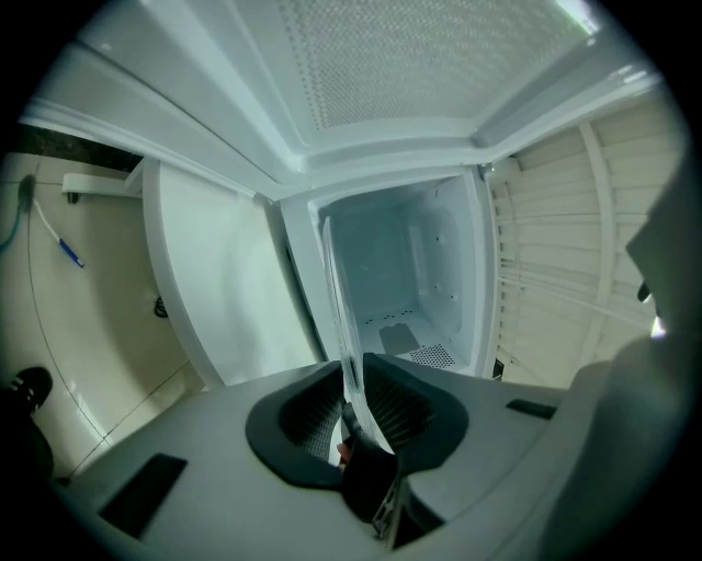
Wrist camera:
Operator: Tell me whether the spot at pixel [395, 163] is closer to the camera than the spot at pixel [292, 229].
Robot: Yes
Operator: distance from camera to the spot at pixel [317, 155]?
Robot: Roughly 100 mm.
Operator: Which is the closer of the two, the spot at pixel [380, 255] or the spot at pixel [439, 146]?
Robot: The spot at pixel [439, 146] is nearer.
